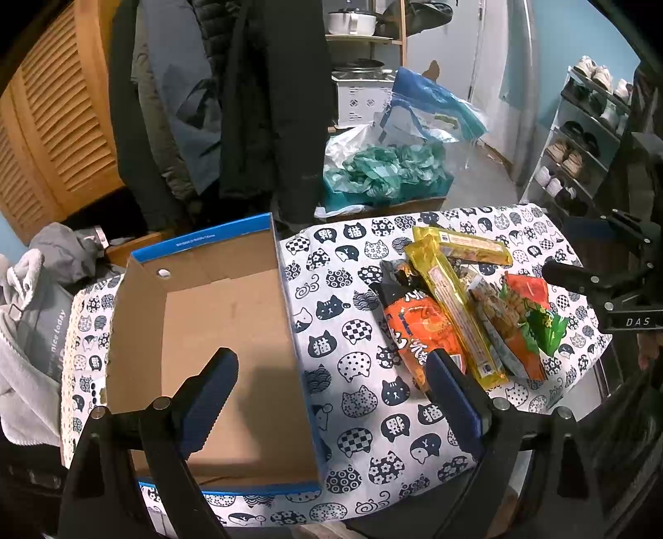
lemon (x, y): No lemon in view
measured distance the cat-print tablecloth near column 364, row 399 to pixel column 380, row 494 (inches): 4.8
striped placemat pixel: Can't see any striped placemat
